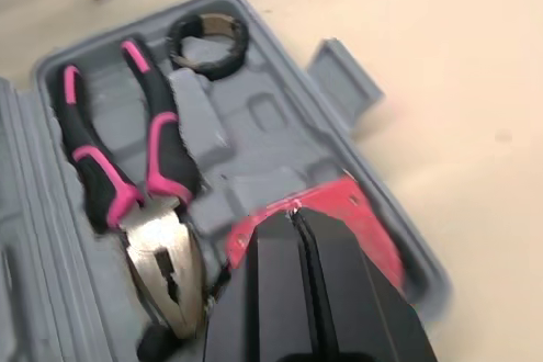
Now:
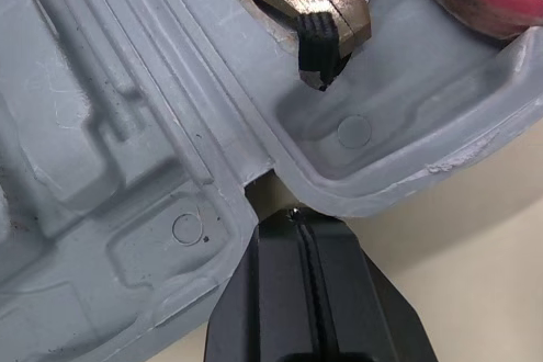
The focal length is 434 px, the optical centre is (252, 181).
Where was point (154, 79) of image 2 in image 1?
[60, 337]
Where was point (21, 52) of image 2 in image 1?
out of view
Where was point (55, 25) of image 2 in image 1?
[12, 277]
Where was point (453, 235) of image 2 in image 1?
out of view
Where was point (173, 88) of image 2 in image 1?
[70, 346]
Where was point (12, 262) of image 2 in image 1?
out of view
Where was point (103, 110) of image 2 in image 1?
[23, 349]
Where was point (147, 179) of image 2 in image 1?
out of view
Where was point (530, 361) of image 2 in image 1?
out of view
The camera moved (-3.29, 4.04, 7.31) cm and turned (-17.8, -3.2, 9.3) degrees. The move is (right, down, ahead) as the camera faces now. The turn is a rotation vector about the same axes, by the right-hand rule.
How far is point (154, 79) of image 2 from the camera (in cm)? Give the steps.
Same point in image 1: (60, 337)
Lens distortion: small
Corrected for the turn = (60, 337) rotated by (17.8, 3.2, -9.3) degrees = (115, 219)
Parallax in y = 219 − 79 = 140 px
Pixels from centre = 219 − 181 = 38 px
Depth = (focal length × move down − pixels from centre × move ahead) ÷ parallax = (434 × 4.04 − 38 × 7.31) ÷ 140 = (1753.36 − 277.78) ÷ 140 = 1475.58 ÷ 140 = 10.5 cm
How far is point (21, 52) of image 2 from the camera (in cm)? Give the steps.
Same point in image 1: out of view, so can't triangulate
Estimated depth ≈ 11.3 cm
